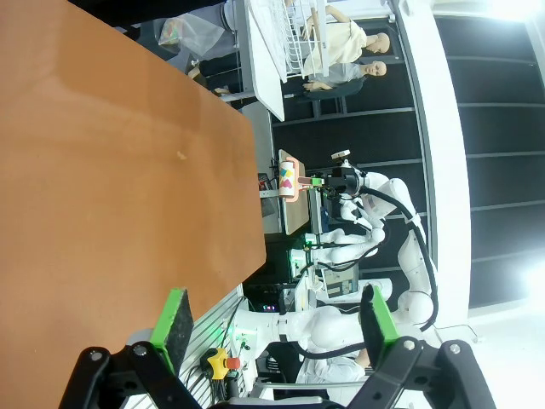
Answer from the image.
[request] Estimate the distance from the camera to the table at <102, 196>.
(A) 409 mm
(B) 262 mm
(C) 995 mm
(D) 638 mm
[reply] A
[request] Depth ordering question: the point at <157, 285> in front of the roller at <288, 177> relative to the camera?
(A) No
(B) Yes
[reply] B
[request] Is the point at <196, 196> out past 1100 mm from the camera?
(A) No
(B) Yes
[reply] A
[request] What is the depth value of the point at <447, 112>?
(A) 2973 mm
(B) 1164 mm
(C) 1860 mm
(D) 728 mm
[reply] A
[request] dist the table at <102, 196> to the point at <196, 196>?
(A) 700 mm
(B) 325 mm
[reply] B
[request] How far off is the point at <375, 118> from the point at <447, 112>?
(A) 3889 mm
(B) 1416 mm
(C) 2346 mm
(D) 854 mm
[reply] D
